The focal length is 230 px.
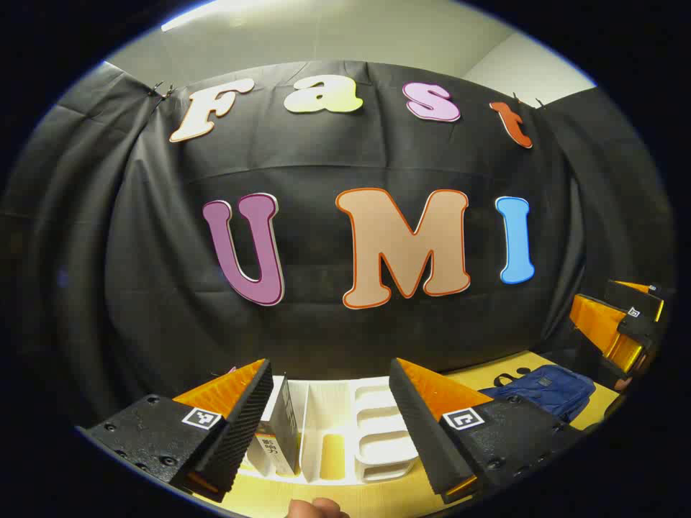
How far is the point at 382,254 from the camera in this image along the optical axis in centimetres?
53.2

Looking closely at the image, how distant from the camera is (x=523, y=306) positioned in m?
0.588

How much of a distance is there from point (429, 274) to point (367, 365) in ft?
1.142

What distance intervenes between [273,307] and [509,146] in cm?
94.2

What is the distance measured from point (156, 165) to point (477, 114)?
1089 mm

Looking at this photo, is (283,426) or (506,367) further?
(506,367)

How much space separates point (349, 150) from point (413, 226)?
11.38 inches

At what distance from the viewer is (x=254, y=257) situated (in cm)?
56.4

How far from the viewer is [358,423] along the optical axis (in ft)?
0.933

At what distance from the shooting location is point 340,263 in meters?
0.560

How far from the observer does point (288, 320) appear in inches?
23.25

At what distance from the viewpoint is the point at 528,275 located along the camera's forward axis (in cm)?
57.8

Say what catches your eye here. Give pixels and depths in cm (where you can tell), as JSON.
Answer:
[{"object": "yellow desk", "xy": [487, 375], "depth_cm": 56.5}, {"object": "black cloth wall", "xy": [109, 288]}, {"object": "white bookshelf", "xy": [368, 431], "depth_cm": 26.3}, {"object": "blue schoolbag", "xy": [542, 388]}]

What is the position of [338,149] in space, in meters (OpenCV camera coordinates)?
(-0.015, -0.337, 0.557)

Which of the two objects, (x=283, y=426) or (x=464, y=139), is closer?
(x=283, y=426)

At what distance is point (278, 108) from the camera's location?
1.839 feet

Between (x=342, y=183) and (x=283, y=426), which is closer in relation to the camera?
(x=283, y=426)

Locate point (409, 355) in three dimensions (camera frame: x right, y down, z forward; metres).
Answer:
(0.188, 0.314, 0.596)
